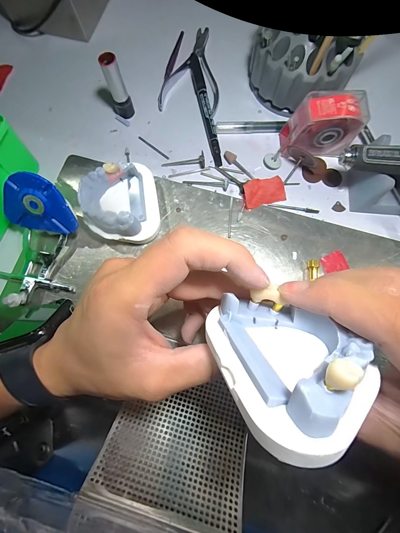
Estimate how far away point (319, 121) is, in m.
0.220
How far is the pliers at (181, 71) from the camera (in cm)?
28.3
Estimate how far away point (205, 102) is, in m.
0.266
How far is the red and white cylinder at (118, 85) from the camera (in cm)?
24.9
